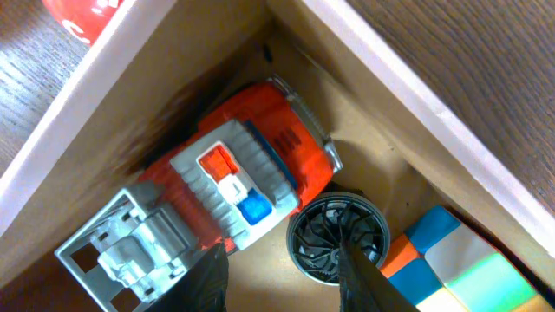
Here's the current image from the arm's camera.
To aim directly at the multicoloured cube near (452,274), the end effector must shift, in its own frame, down.
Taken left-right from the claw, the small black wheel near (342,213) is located 3.3 cm right.
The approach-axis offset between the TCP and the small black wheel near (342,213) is 4.3 cm.
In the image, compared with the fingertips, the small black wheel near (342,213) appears higher.
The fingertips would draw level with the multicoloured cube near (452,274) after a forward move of 1.4 cm.
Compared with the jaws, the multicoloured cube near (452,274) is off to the right.
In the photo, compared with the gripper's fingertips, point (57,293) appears lower.
